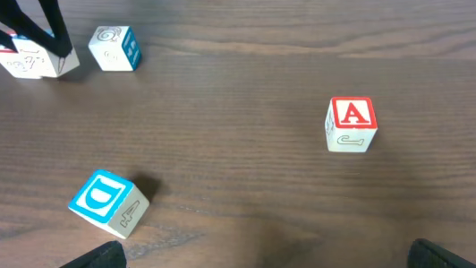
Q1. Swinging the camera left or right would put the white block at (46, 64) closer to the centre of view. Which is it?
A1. left

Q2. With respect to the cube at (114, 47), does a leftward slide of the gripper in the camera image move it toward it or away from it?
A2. toward it

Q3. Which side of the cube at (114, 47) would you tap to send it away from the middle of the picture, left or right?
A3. right

